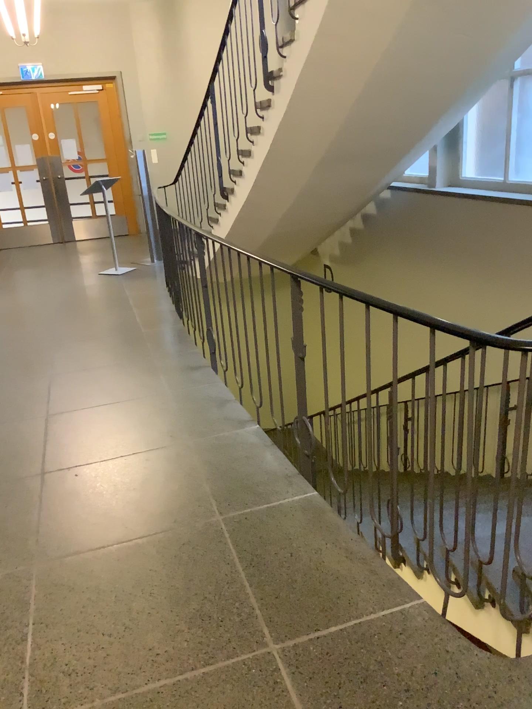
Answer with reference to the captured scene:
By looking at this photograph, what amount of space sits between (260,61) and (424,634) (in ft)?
12.2

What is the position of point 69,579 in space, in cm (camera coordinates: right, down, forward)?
(-68, 80, 204)

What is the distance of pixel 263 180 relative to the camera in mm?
4914

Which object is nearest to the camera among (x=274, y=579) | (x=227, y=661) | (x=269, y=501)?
(x=227, y=661)

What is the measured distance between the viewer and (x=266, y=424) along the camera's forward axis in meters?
2.90

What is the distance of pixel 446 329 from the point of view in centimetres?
178

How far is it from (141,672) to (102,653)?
0.50 feet

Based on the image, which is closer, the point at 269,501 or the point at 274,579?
the point at 274,579

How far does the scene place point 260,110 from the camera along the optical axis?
14.2ft

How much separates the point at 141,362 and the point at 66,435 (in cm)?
103

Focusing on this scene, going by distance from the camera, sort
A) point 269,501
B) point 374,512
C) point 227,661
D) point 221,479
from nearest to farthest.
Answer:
point 227,661, point 269,501, point 221,479, point 374,512

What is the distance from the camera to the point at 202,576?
6.60 feet

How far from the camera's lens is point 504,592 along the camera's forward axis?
1806 millimetres

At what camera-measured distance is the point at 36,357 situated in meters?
4.32

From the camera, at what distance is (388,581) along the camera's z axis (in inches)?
75.4

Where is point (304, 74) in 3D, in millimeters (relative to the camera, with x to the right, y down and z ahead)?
(247, -1680, 3633)

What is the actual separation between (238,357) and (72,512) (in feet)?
3.96

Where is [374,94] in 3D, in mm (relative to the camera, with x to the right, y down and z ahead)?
(693, -1602, 3730)

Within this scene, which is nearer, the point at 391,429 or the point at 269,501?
the point at 391,429

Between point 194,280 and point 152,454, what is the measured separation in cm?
147

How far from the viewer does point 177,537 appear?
87.4 inches

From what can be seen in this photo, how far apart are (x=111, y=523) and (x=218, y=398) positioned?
3.80 feet

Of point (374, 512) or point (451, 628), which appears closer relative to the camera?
point (451, 628)
